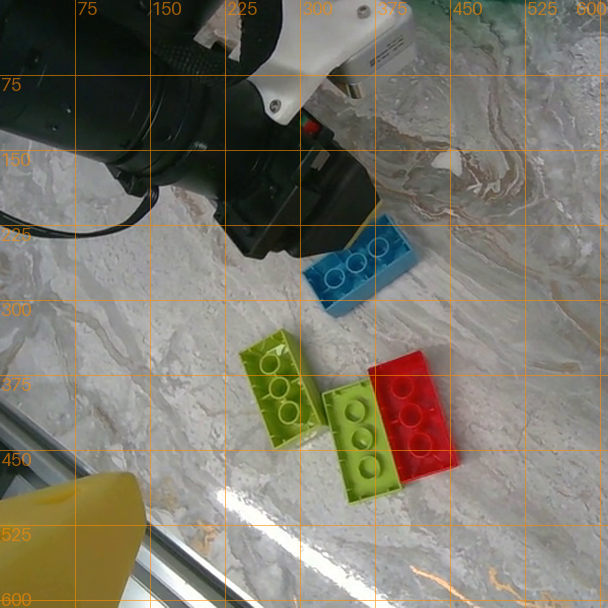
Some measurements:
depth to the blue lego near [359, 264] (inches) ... 11.7
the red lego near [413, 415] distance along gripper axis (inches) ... 5.8
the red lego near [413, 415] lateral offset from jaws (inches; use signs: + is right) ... 0.7
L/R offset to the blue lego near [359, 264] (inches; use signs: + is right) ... -0.5
